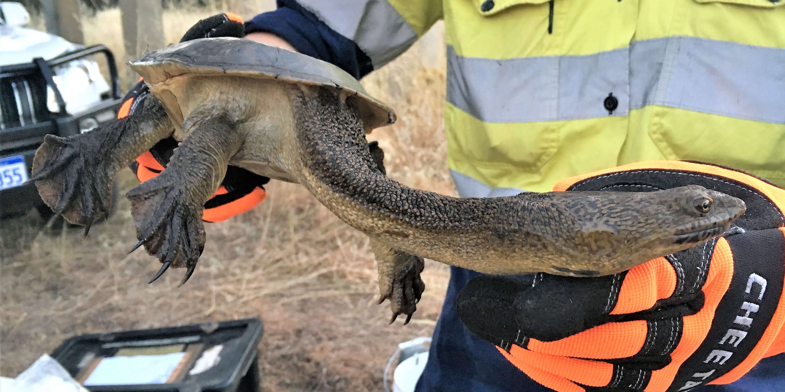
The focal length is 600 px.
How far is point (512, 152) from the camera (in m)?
0.473
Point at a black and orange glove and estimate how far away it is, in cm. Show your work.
Location: (159, 155)
Edges: (186, 31), (214, 221)
Apparent size = √((214 - 186)² + (221 - 31)²) = 192 px
True size ≈ 15.0 cm
Distance = focal length · true size / apparent size = 600 · 15.0 / 192 = 46.9 cm
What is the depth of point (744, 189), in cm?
35.4
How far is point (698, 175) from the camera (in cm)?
35.6
